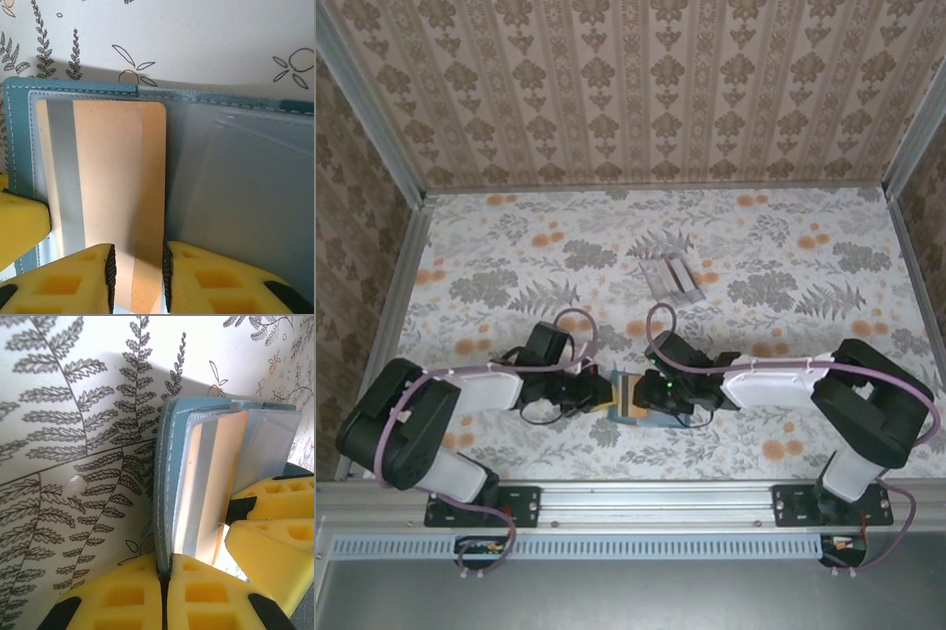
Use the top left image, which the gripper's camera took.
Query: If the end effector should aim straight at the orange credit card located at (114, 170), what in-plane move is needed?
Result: 0.8 centimeters to the left and 3.0 centimeters up to line up with the orange credit card located at (114, 170).
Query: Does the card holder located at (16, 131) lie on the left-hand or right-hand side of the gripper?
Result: That's left.
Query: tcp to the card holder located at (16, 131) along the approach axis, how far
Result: 3.5 centimeters from the fingertips.
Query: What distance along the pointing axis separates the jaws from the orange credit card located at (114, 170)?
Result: Looks like 0.9 centimeters.
